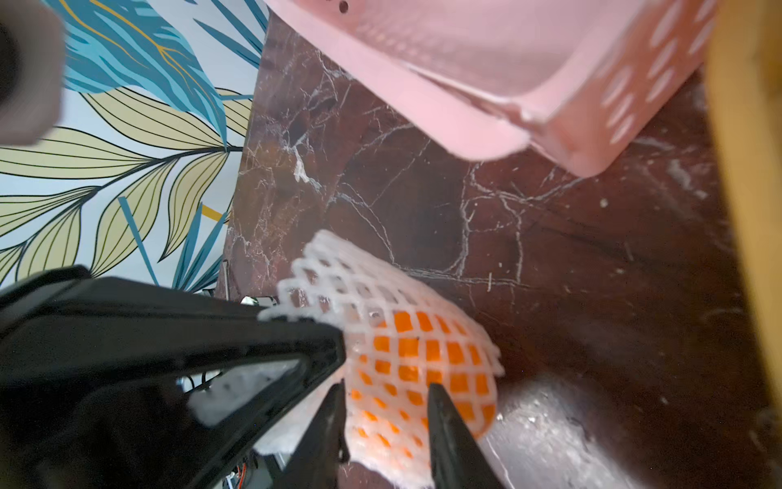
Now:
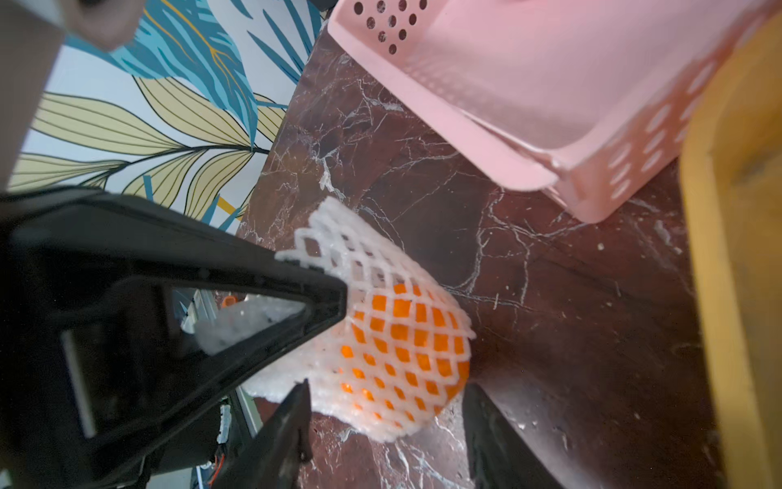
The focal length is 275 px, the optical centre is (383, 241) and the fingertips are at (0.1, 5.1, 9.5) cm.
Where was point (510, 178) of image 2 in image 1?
[470, 146]
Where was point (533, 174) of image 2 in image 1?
[497, 135]
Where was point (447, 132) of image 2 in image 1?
[398, 101]
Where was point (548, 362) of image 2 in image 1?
[554, 346]
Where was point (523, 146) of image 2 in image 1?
[486, 99]
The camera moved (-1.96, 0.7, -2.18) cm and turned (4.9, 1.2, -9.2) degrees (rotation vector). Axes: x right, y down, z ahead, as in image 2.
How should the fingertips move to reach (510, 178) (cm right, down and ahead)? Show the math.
Match in image 1: (470, 146)
Lens distortion: small
Corrected for the turn = (470, 146) rotated by (-4.9, -1.2, 9.2) degrees = (474, 186)
Disparity in x = 474 - 510 = -36 px
Pixels from centre = 474 - 383 = 91 px
Depth = (focal length · move right - pixels from centre · move ahead) / disparity = (275 · (-1.96) - 91 · (-2.18)) / (-36) = (-539 - (-198.38)) / (-36) = -340.62 / (-36) = 9.5 cm
Right of the camera ≈ 4.4 cm
Down from the camera ≈ -2.0 cm
Offset = (right, down, depth) - fingertips = (4.4, -2.0, 9.5) - (0.1, 5.1, 9.5) = (4.3, -7.1, 0.0) cm
Between the fingers? no
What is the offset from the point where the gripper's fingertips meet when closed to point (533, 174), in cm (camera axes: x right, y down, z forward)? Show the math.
Match in image 1: (497, 135)
Lens distortion: small
Corrected for the turn = (497, 135) rotated by (-4.9, -1.2, 9.2) degrees = (501, 180)
Disparity in x = 501 - 533 = -32 px
Pixels from centre = 501 - 383 = 118 px
Depth = (focal length · move right - pixels from centre · move ahead) / disparity = (275 · (-1.96) - 118 · (-2.18)) / (-32) = (-539 - (-257.24)) / (-32) = -281.76 / (-32) = 8.8 cm
Right of the camera = (x - centre x) · depth / focal length = (533 - 383) · 8.8 / 275 = 4.8 cm
Down from the camera = (y - centre y) · depth / focal length = (174 - 241) · 8.8 / 275 = -2.1 cm
Offset = (right, down, depth) - fingertips = (4.8, -2.1, 8.8) - (0.1, 5.1, 9.5) = (4.7, -7.2, -0.7) cm
Between the fingers? no
